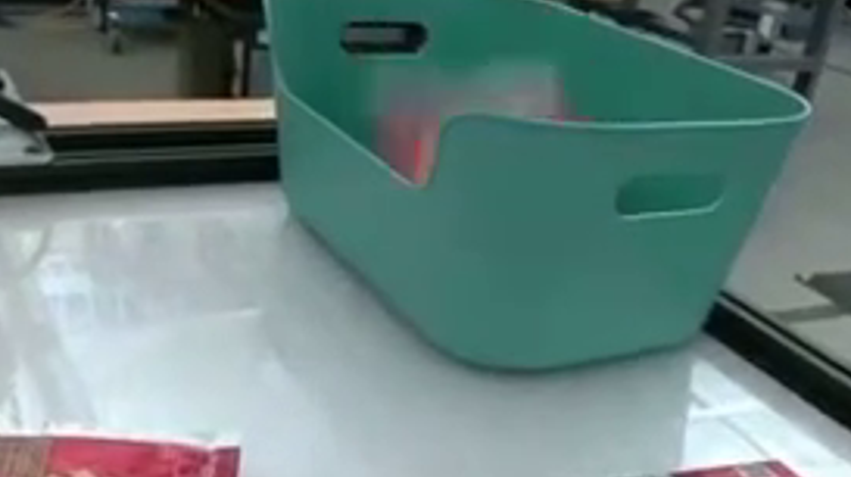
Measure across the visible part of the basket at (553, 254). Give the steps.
Physical size: about 24.1 cm
Opposite edges: (278, 103), (732, 259)
Apparent size = sqrt((732 - 278)^2 + (259 - 103)^2) = 480 px
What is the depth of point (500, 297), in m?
0.43
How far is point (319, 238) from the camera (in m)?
0.56
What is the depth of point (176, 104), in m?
0.73
